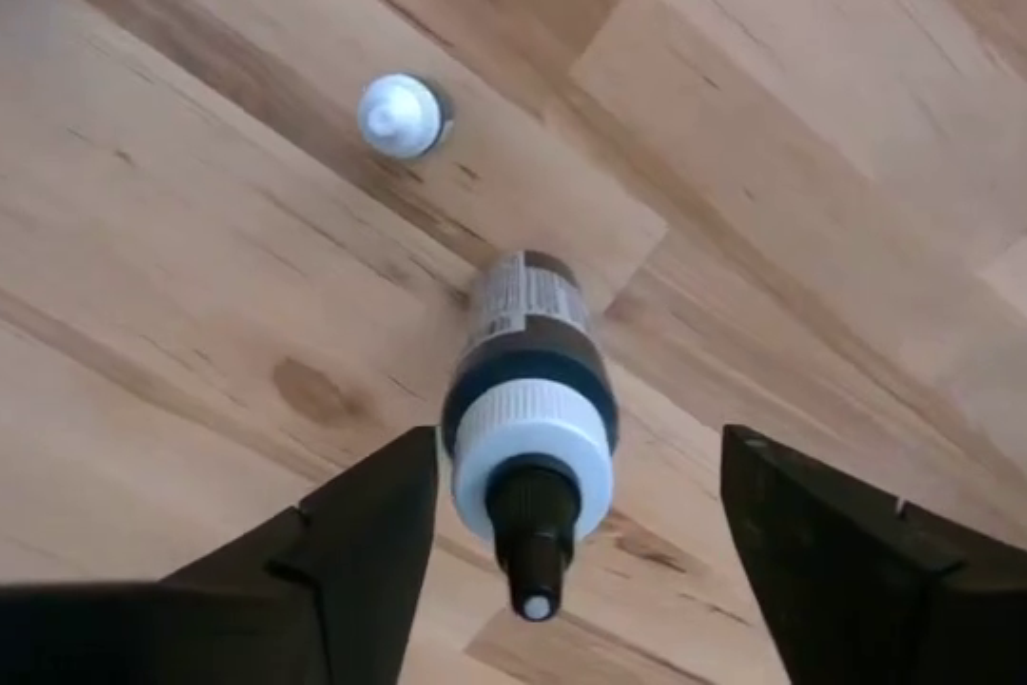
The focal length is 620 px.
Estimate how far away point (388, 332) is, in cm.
19.3
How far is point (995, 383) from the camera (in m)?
0.200
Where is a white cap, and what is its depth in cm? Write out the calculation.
Location: (400, 117)
Endpoints: (371, 145), (427, 88)
Size in the image = √((427 − 371)² + (145 − 88)²) = 80 px
Real size ≈ 1.8 cm
Depth = focal length × real size / size in the image = 620 × 1.8 / 80 = 13.9 cm
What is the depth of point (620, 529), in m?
0.220
